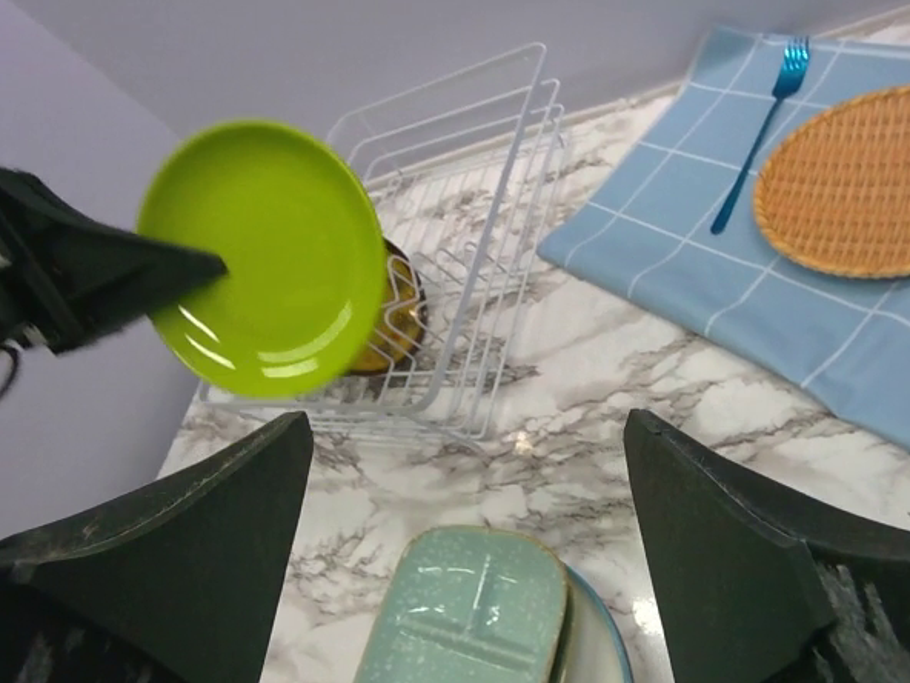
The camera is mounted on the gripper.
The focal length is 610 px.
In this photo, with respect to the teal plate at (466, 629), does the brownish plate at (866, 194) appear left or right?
right
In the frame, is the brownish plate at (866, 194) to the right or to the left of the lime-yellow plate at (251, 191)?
right
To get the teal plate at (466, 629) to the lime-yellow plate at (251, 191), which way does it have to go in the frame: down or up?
up
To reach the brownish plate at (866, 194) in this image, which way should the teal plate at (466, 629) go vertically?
up
